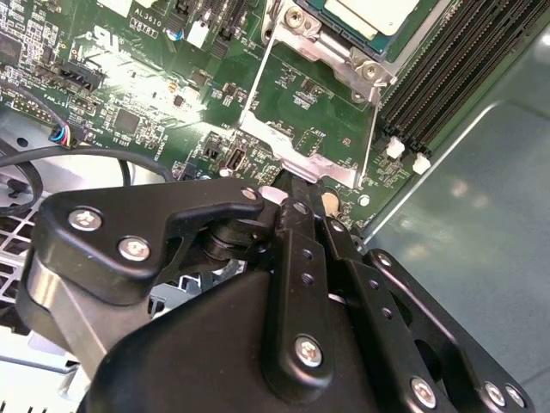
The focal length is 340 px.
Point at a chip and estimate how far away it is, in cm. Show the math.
Location: (126, 122)
Edge pixels: (116, 117), (136, 125)
Size in pixels = √((136 - 116)² + (125 - 117)²) = 22 px
Physical size ≈ 1.1 cm
Distance from the camera = focal length × physical size / size in pixels = 340 × 1.1 / 22 = 17.0 cm
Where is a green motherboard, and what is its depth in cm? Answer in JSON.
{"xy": [165, 99], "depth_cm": 17.4}
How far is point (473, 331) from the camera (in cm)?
14.3
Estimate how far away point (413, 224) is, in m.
0.202
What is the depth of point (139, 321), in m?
0.067
